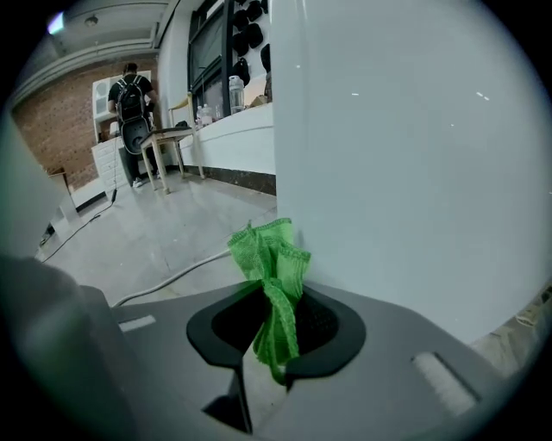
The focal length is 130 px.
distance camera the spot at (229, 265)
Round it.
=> 26 cm.
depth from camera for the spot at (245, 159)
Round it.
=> 59 cm.
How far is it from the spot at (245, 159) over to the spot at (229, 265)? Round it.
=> 51 cm.
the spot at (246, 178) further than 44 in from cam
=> No.
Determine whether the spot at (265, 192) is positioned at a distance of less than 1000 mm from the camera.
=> Yes.
